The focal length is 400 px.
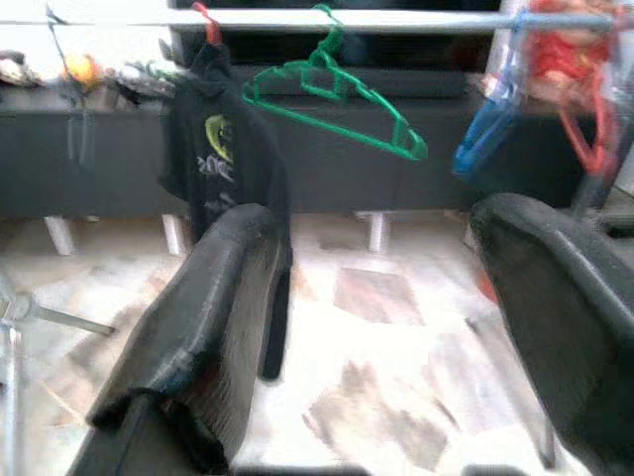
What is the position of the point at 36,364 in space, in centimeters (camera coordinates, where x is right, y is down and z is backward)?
(-73.7, 34.2, -104.0)

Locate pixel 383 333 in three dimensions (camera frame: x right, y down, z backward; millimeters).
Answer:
(190, 290, -1164)

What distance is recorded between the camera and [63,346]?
1.095 m

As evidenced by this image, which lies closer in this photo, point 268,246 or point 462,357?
point 268,246

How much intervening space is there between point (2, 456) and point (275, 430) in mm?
567

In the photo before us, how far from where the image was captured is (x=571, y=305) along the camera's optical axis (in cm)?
6.6

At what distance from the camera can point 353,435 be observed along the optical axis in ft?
2.944

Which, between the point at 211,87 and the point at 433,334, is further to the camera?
the point at 433,334

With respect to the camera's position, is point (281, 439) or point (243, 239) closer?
point (243, 239)

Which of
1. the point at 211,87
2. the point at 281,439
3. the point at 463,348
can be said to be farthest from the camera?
the point at 463,348

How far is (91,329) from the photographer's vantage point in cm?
103.9

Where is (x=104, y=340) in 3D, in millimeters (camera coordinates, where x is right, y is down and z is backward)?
(-600, 300, -1119)

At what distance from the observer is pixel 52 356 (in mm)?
1064

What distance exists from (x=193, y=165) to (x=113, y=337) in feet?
2.353

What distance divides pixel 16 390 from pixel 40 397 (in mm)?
216

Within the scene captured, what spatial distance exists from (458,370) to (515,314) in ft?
3.562

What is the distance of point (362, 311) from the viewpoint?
48.95 inches

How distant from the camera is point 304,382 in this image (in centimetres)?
101.4

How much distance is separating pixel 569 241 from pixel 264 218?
6.0 cm

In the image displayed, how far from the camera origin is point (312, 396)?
98.1cm

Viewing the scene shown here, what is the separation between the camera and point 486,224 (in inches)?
3.64

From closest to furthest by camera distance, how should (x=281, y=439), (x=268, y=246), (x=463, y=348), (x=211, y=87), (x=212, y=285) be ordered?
(x=212, y=285) → (x=268, y=246) → (x=211, y=87) → (x=281, y=439) → (x=463, y=348)

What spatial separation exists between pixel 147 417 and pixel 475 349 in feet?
3.933
